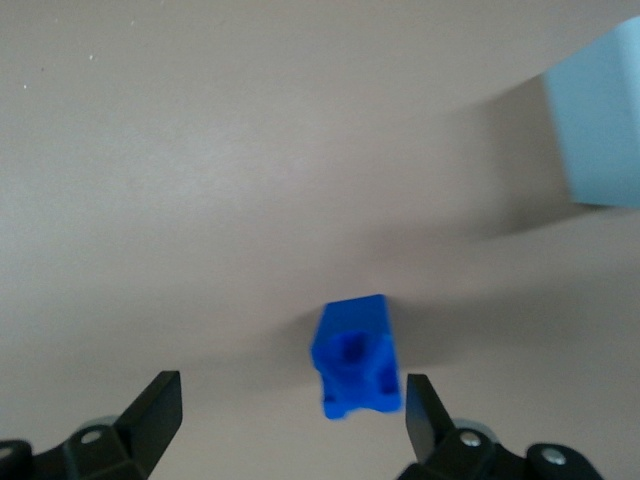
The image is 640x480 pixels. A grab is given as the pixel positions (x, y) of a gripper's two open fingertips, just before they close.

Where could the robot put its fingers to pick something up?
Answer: [[304, 369], [413, 350]]

